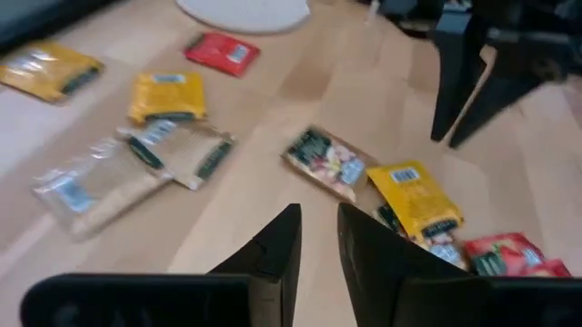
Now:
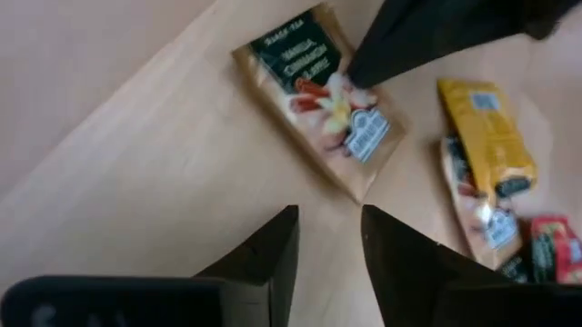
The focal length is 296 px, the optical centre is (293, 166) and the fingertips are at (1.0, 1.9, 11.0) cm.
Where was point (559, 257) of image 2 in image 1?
[509, 265]
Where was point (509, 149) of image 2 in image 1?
[432, 200]
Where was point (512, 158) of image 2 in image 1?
[435, 209]
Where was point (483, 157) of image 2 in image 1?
[407, 214]
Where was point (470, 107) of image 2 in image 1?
[392, 182]
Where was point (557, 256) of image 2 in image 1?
[507, 265]
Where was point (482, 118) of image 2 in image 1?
[403, 187]
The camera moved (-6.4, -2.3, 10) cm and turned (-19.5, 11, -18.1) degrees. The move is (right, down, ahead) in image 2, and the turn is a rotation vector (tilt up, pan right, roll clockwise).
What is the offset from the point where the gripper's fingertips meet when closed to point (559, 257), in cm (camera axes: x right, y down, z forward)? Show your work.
Same point in image 1: (509, 265)
Lens distortion: small
Corrected for the turn = (509, 265) rotated by (19.5, -11, 18.1) degrees = (401, 201)
Disparity in x = 401 - 559 = -158 px
Pixels from centre = 401 - 293 = 108 px
Depth = (focal length * move right - pixels from centre * move ahead) / disparity = (296 * (-6.4) - 108 * 10) / (-158) = (-1894.4 - 1080) / (-158) = -2974.4 / (-158) = 18.8 cm
Right of the camera ≈ 17.2 cm
Down from the camera ≈ 5.9 cm
Offset = (right, down, depth) - fingertips = (17.2, 5.9, 18.8) - (1.0, 1.9, 11.0) = (16.2, 4.0, 7.8) cm
Between the fingers? no
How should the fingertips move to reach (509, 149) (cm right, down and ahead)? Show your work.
Same point in image 1: (432, 200)
Lens distortion: small
Corrected for the turn = (432, 200) rotated by (19.5, -11, 18.1) degrees = (367, 131)
Disparity in x = 367 - 509 = -142 px
Pixels from centre = 367 - 293 = 74 px
Depth = (focal length * move right - pixels from centre * move ahead) / disparity = (296 * (-6.4) - 74 * 10) / (-142) = (-1894.4 - 740) / (-142) = -2634.4 / (-142) = 18.6 cm
Right of the camera ≈ 13.8 cm
Down from the camera ≈ -1.1 cm
Offset = (right, down, depth) - fingertips = (13.8, -1.1, 18.6) - (1.0, 1.9, 11.0) = (12.8, -3.0, 7.6) cm
Between the fingers? no
